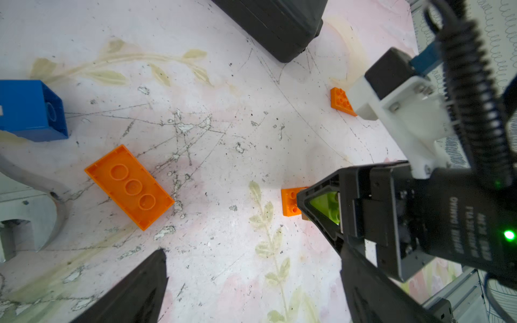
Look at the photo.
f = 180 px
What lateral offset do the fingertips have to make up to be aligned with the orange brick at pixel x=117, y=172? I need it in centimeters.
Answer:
11.3 left
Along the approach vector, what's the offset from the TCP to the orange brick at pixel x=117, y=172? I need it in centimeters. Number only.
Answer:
6.5
